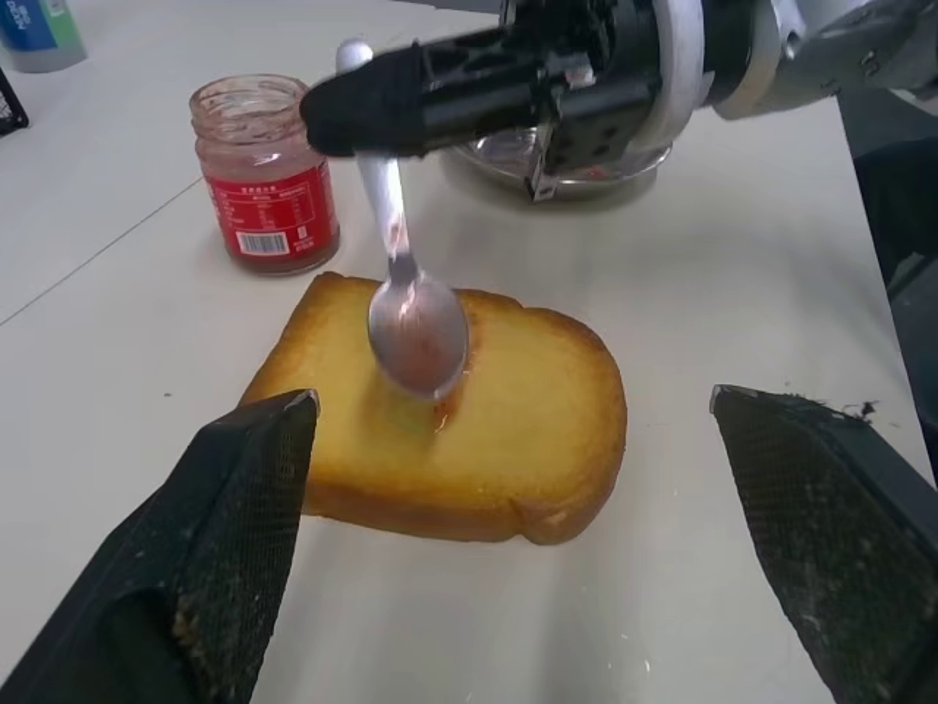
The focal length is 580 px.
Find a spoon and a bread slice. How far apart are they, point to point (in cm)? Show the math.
Spoon: pixel (418, 330), depth ≈ 15.9 cm
Bread slice: pixel (516, 455), depth ≈ 19.2 cm
Difference across the image ≈ 4.9 cm
Depth difference = 19.2 − 15.9 = 3.3 cm
Total distance = √(difference across the image² + depth difference²) = √(4.9² + 3.3²) = 5.9 cm
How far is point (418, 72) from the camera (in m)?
0.16
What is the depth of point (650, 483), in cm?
20.5
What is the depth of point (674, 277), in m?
0.29
